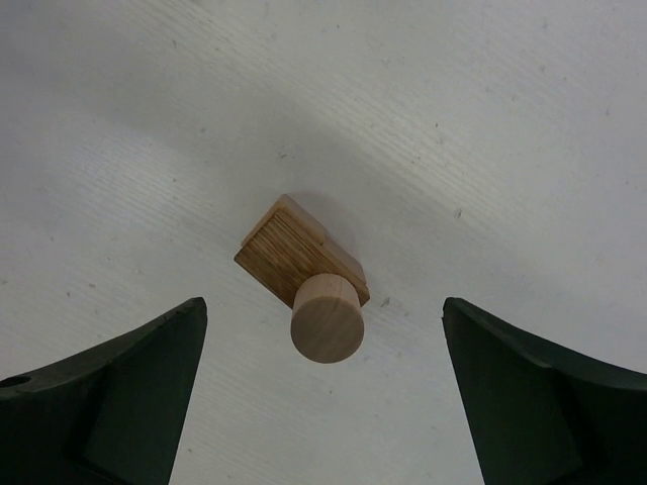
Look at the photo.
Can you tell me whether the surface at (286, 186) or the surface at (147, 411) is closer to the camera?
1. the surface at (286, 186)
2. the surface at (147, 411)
2
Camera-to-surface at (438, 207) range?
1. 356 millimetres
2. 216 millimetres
2
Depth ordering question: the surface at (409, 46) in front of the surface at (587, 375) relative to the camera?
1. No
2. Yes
1
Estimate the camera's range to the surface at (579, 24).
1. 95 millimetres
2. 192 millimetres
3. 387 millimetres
2
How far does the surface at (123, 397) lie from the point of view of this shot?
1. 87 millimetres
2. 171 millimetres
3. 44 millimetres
1
